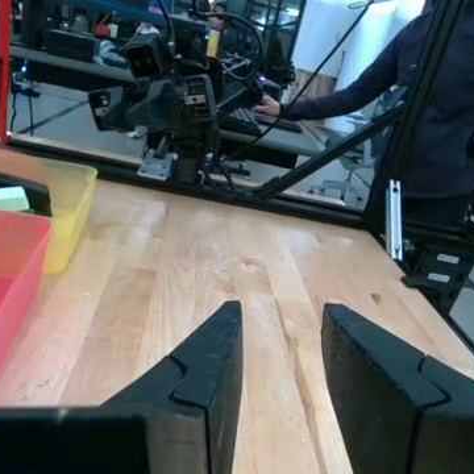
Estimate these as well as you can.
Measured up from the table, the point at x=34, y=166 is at 6.6 cm.
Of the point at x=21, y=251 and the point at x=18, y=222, the point at x=18, y=222 is higher.
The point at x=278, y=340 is 0.0 cm above the table.
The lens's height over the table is 25.2 cm.
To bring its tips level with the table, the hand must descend 19.3 cm.
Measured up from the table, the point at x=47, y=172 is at 6.1 cm.
